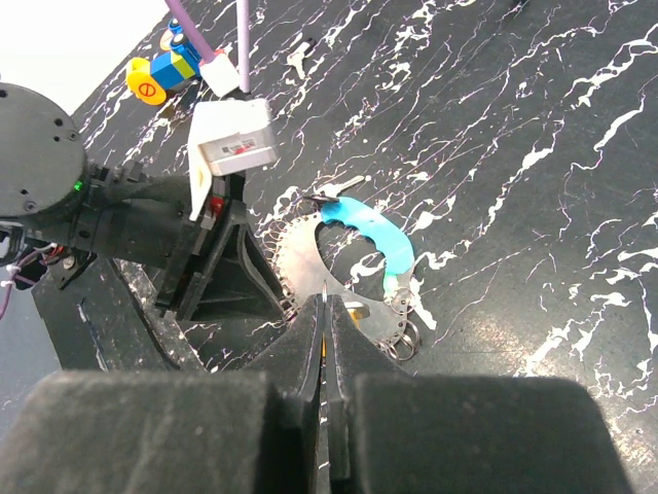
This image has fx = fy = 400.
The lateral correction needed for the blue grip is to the right.
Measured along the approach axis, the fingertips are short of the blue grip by 8.3 inches.
